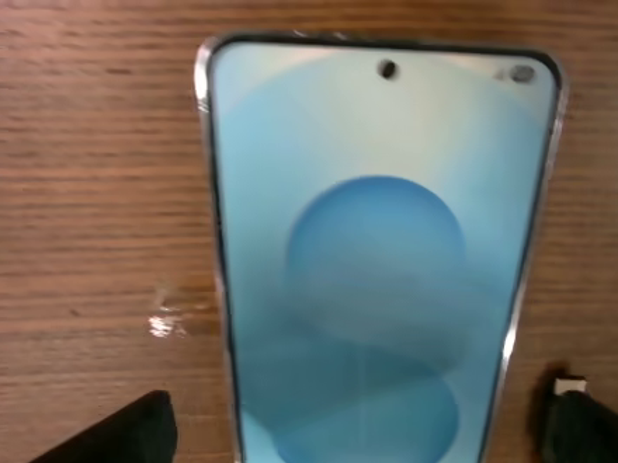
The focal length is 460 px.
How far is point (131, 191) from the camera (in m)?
0.10
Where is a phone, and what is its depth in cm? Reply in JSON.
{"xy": [382, 139], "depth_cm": 9.3}
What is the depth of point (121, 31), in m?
0.09
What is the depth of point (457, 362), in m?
0.12
